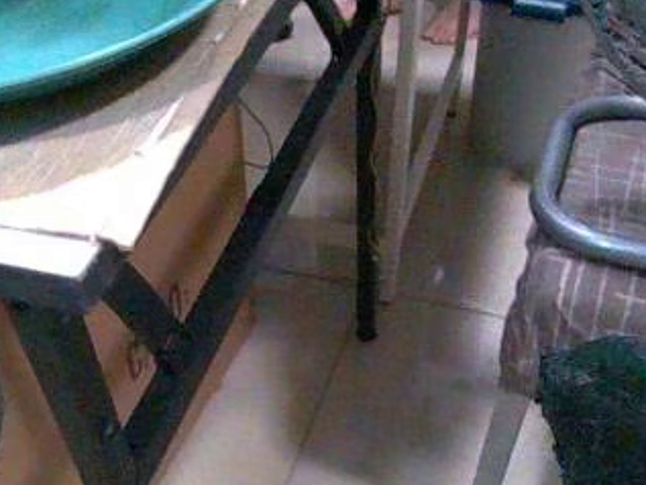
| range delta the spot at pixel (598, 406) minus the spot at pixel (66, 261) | -6.9 in |
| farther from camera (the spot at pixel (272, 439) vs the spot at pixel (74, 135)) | the spot at pixel (272, 439) |
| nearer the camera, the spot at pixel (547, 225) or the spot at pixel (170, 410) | the spot at pixel (170, 410) |
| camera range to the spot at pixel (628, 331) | 25.9 in |
